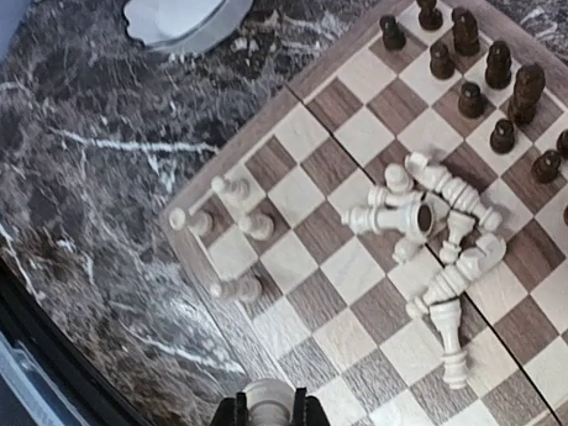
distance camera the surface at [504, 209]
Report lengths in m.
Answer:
Estimated at 0.219 m.
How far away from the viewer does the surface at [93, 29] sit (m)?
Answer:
0.454 m from the camera.
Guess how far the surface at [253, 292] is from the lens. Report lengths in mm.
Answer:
Estimated at 269 mm.
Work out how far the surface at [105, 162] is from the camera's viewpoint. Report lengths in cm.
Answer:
I'd estimate 39.6 cm.
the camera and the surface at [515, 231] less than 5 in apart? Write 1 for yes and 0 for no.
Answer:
0
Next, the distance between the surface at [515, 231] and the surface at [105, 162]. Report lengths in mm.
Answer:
It's about 363 mm.
